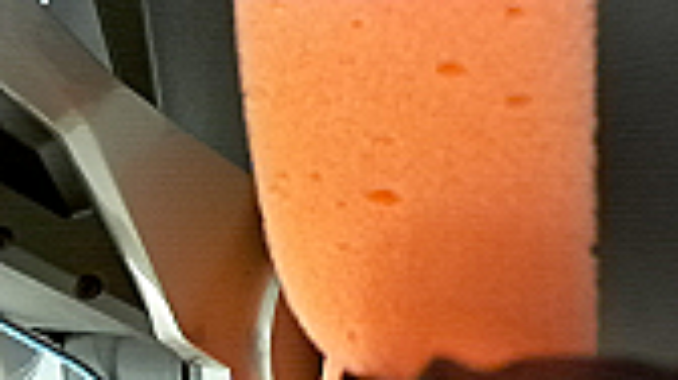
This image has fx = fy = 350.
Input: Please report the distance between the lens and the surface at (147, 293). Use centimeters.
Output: 12.2 centimeters
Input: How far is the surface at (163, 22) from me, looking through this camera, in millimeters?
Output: 305 millimeters
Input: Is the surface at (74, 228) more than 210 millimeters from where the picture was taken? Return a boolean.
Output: False
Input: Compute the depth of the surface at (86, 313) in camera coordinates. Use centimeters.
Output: 12.6 centimeters
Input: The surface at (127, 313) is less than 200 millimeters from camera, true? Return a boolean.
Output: True
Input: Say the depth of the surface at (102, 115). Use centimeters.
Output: 12.6 centimeters
